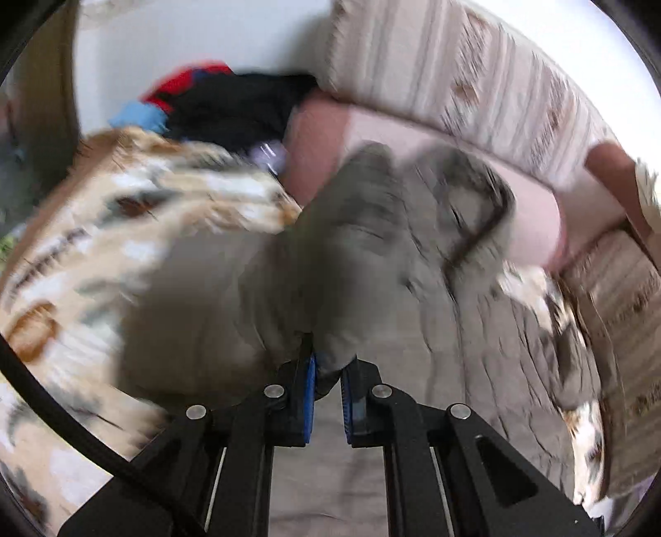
The camera depth at the point at [162, 104] is 17.3 inches.
The estimated distance from the point at [457, 96] to the point at [447, 222] is 10.0 inches.
The camera depth at the point at [417, 253] is 13.5 inches.
The distance from the camera to the point at [513, 286] is 18.5 inches.
From the lens, the point at [447, 222] is about 16.0 inches away.
Of the point at [510, 207] and the point at [364, 418], the more remote from the camera is the point at [510, 207].
